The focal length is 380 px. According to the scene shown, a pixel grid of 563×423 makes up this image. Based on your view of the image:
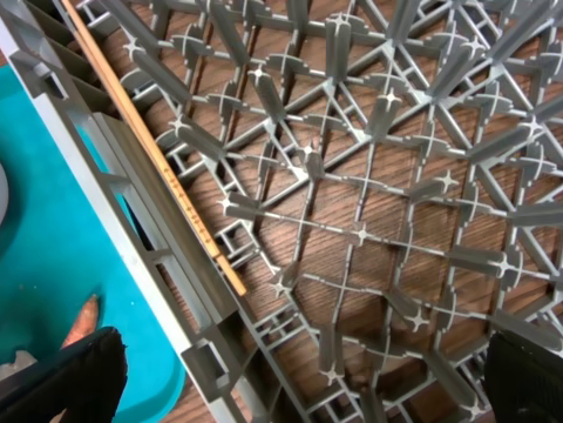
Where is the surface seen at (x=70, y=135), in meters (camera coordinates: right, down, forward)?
(-0.114, -0.041, 0.213)

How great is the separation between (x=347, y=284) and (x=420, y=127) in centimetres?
13.0

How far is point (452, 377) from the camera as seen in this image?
0.709 feet

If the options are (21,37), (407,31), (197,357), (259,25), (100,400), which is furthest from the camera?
(259,25)

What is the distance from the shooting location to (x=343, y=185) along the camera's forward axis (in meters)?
0.287

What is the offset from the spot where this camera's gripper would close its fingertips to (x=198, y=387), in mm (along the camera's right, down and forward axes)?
(-47, 55, 102)

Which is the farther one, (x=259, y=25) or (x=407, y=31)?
(x=259, y=25)

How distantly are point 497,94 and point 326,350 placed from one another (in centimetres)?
20.3

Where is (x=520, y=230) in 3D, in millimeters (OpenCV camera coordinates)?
(172, 14, 263)

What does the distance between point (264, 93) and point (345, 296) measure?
0.156m

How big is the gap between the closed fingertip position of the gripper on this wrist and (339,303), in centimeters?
19.0

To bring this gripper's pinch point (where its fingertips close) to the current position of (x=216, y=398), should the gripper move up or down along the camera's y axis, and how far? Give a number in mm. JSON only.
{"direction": "down", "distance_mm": 61}

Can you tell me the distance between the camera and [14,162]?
320 mm

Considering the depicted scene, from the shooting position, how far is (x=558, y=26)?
0.871 ft

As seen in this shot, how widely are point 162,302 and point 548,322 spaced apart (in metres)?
0.253

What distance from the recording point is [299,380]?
284 mm

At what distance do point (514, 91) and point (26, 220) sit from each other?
389 mm

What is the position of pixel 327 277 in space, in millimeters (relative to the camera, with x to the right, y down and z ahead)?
(35, 49, 283)

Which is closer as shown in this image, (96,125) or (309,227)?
(96,125)

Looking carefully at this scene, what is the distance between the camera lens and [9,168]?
0.320 meters

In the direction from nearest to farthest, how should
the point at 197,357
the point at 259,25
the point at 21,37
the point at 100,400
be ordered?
1. the point at 100,400
2. the point at 197,357
3. the point at 21,37
4. the point at 259,25

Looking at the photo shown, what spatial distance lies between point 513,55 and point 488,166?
0.285 feet

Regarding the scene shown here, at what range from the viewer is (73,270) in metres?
0.311

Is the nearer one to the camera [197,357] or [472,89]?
[197,357]

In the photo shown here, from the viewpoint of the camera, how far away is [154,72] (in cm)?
23.7

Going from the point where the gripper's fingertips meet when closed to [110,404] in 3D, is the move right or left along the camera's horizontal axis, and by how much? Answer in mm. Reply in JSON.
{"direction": "left", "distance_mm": 46}

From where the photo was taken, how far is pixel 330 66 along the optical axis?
261 millimetres
